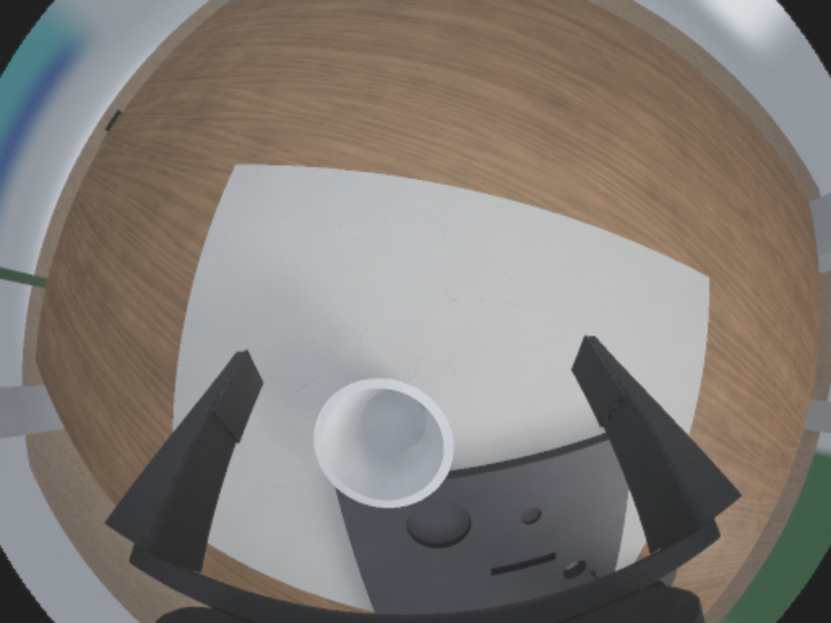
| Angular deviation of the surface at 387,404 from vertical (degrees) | 90 |
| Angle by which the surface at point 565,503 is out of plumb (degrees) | 90 |
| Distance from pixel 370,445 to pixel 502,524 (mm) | 109 |
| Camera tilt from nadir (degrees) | 6 |
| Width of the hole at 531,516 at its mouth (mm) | 15 |
